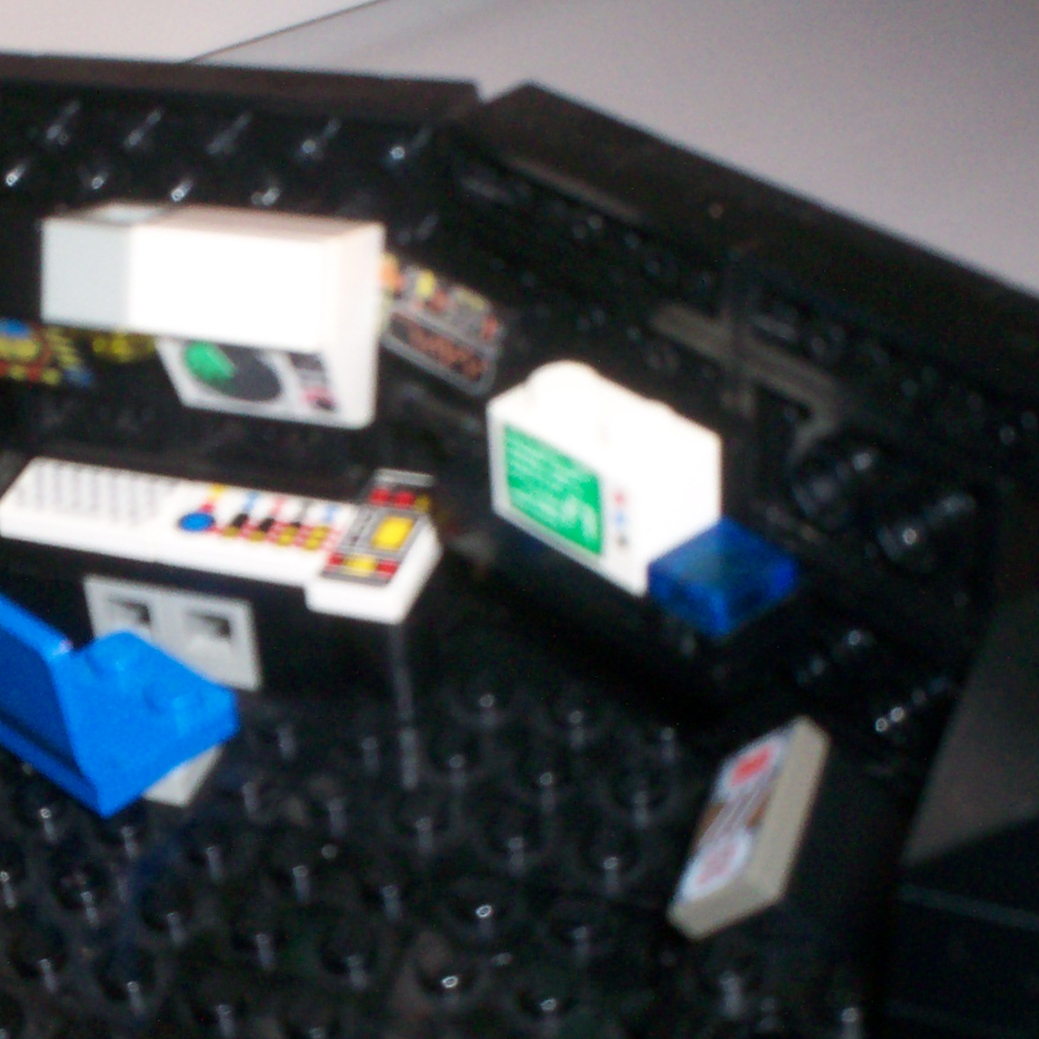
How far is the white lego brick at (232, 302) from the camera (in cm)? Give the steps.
Edges: (40, 290), (380, 328)
Physical size ≈ 2.7 cm
Apparent size = sqrt((380 - 40)^2 + (328 - 290)^2) = 342 px
Focal length ≈ 2420 px
Distance = focal length * physical size / apparent size = 2420 * 2.7 / 342 = 19.1 cm
